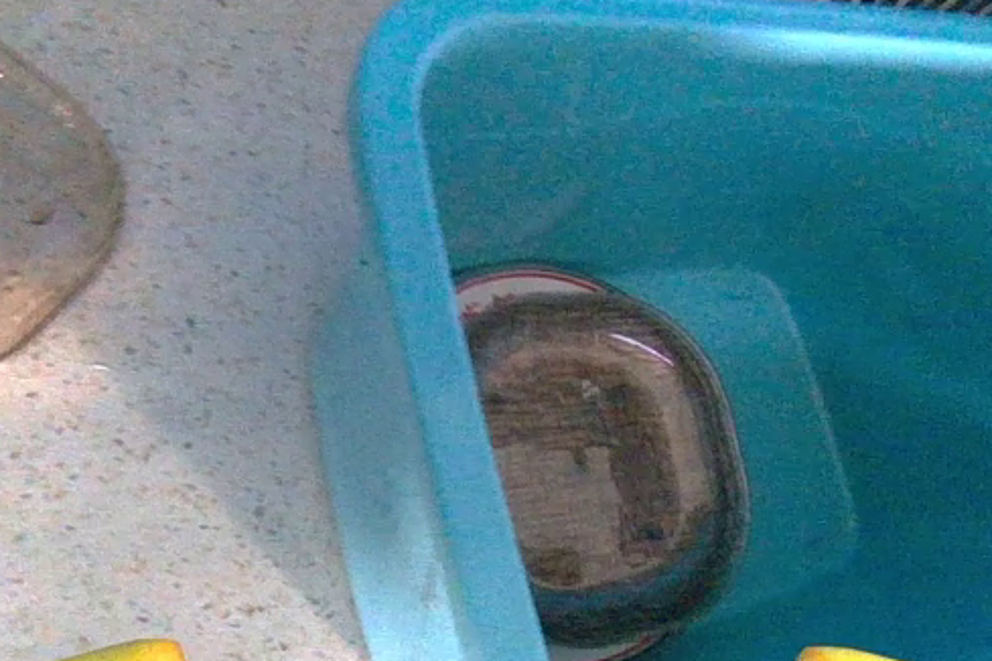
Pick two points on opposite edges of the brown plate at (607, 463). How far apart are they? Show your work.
Actual span ~ 16.0 cm
Opposite edges: (566, 274), (667, 631)
Apparent span = sqrt((667 - 566)**2 + (631 - 274)**2) = 371 px
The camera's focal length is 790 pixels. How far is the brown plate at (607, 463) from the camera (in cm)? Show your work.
Distance from the camera = focal length * actual span / apparent span = 790 * 16.0 / 371 = 34.1 cm
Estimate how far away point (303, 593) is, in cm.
31.9
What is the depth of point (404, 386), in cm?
16.5
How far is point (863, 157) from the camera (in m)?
0.344
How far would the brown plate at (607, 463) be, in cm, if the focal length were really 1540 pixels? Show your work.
Distance from the camera = focal length * actual span / apparent span = 1540 * 16.0 / 371 = 66.4 cm
